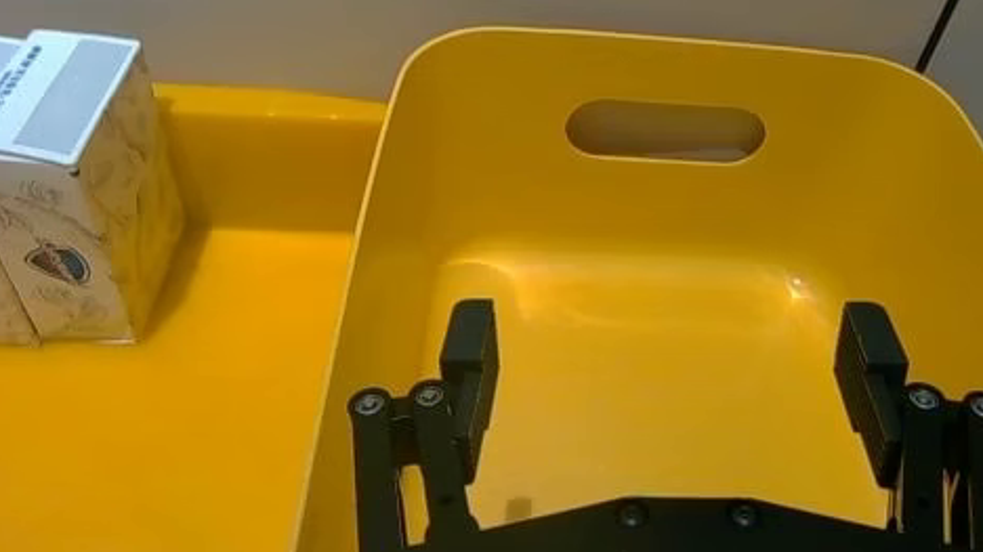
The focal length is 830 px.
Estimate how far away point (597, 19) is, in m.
0.31
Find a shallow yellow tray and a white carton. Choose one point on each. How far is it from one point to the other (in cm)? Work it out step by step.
Shallow yellow tray: at (122, 490), depth: about 28.0 cm
White carton: at (61, 164), depth: about 24.7 cm
Gap across the image: about 11.2 cm
Depth gap = 28.0 - 24.7 = 3.3 cm
Total distance = sqrt(gap across the image^2 + depth gap^2) = sqrt(11.2^2 + 3.3^2) = 11.7 cm
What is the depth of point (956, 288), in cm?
30.0
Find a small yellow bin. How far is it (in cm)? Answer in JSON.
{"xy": [668, 288], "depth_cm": 37.4}
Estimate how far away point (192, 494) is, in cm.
28.2
